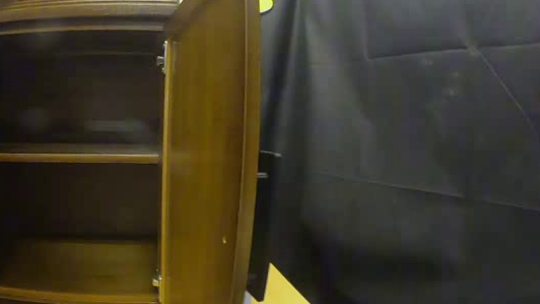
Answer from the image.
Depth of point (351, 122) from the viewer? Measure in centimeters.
90.1

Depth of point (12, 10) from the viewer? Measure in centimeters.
32.3

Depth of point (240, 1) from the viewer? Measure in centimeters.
20.2

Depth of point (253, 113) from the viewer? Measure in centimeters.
20.3

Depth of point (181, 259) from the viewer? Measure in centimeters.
35.8

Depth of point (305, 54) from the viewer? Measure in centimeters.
111.0

